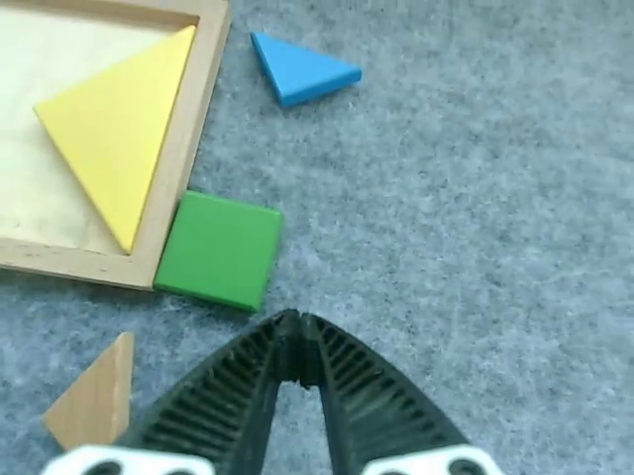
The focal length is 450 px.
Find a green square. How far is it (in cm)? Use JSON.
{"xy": [220, 248], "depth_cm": 15.1}
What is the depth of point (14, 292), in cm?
15.2
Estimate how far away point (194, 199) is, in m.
0.156
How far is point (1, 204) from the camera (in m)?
0.159
